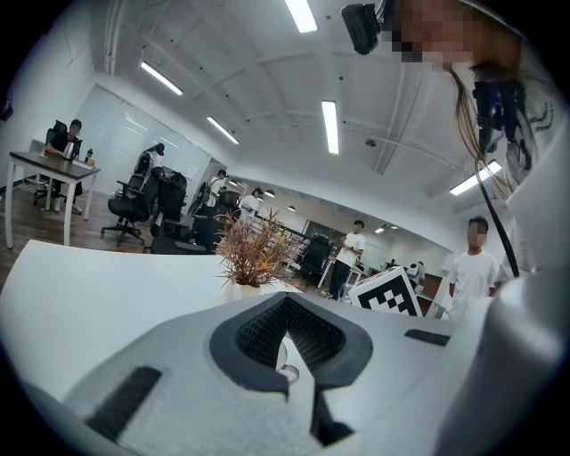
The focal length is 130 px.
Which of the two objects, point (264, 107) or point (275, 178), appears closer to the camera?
point (264, 107)

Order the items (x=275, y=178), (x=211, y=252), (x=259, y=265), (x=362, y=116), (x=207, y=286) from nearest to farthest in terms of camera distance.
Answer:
(x=259, y=265), (x=207, y=286), (x=211, y=252), (x=362, y=116), (x=275, y=178)

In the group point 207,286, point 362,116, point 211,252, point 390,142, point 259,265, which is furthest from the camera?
point 362,116

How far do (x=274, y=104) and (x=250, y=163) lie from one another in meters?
2.394

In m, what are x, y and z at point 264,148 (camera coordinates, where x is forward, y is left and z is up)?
(4.525, 0.756, 2.901)

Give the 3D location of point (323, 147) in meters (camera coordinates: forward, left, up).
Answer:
(3.732, -1.184, 2.462)

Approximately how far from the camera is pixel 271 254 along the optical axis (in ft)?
1.012

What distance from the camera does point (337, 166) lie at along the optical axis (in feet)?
11.617

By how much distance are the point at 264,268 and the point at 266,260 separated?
1.8 cm

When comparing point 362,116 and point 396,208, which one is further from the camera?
point 396,208

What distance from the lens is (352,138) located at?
2.716 metres

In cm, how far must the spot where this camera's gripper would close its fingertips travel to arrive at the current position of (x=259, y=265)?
19.1

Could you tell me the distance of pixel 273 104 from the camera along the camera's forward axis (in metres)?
2.640

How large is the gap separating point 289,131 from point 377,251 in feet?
18.126

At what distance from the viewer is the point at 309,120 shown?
2.908 meters

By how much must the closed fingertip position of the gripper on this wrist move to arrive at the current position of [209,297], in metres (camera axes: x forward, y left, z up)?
(0.240, 0.238, -0.164)

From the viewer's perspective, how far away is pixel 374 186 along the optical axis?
10.315ft

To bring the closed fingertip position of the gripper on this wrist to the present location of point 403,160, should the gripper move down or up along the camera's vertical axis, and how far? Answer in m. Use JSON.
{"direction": "up", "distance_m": 1.629}

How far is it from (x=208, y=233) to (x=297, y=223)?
389.7cm

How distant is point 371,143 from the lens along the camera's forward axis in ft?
5.824

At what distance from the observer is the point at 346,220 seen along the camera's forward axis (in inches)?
174.01

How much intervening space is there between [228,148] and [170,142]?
2.244 m

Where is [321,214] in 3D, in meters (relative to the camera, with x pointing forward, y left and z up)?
(4.758, -1.288, 0.454)

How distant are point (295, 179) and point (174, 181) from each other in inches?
131.96

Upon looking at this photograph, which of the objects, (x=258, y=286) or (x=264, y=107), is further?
(x=264, y=107)

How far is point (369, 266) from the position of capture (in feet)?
16.111

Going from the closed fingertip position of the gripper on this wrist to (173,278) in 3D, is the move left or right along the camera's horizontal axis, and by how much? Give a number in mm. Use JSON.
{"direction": "left", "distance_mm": 358}
